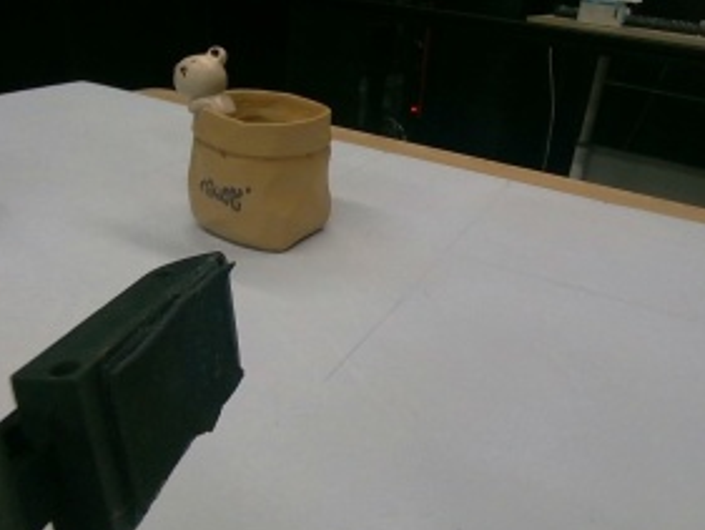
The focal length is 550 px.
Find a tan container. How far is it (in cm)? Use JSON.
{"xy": [262, 146], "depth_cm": 29.0}
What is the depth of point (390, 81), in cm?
200.8
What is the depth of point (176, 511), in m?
0.171
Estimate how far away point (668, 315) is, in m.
0.301
